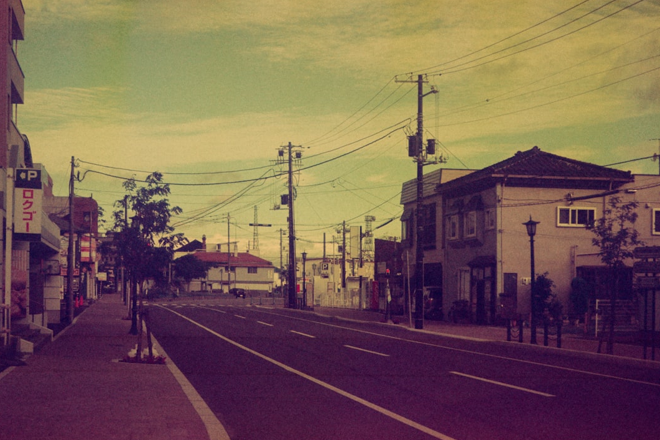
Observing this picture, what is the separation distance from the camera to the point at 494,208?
133 ft

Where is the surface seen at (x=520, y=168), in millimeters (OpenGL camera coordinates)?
(10336, 2820, -40784)

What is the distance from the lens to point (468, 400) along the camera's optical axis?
12.2m

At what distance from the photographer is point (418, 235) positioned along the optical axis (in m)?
36.3

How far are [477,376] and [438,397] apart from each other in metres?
3.38

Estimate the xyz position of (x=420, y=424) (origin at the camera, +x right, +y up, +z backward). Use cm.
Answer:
(119, -271, -992)

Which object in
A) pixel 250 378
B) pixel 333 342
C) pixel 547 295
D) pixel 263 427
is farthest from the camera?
pixel 547 295

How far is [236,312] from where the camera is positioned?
51.5 metres

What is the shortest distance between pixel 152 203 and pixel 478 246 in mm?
22482

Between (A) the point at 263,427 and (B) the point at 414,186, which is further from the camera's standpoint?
(B) the point at 414,186

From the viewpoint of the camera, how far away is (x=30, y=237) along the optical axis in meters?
21.8

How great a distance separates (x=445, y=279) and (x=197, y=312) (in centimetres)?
1700

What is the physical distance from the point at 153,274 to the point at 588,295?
23.8 m

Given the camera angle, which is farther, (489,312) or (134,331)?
(489,312)

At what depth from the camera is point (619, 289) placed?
40134 millimetres

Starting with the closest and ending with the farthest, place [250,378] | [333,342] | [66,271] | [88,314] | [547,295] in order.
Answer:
[250,378] < [333,342] < [547,295] < [88,314] < [66,271]

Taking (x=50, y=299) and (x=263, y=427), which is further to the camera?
(x=50, y=299)

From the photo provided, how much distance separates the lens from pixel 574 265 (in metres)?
40.5

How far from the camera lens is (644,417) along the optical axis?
10846mm

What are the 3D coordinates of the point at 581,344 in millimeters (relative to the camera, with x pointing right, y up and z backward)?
(8791, -4352, -26208)

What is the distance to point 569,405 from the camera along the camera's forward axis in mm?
11804

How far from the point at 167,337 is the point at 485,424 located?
19.4 m

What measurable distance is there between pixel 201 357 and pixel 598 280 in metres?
27.3
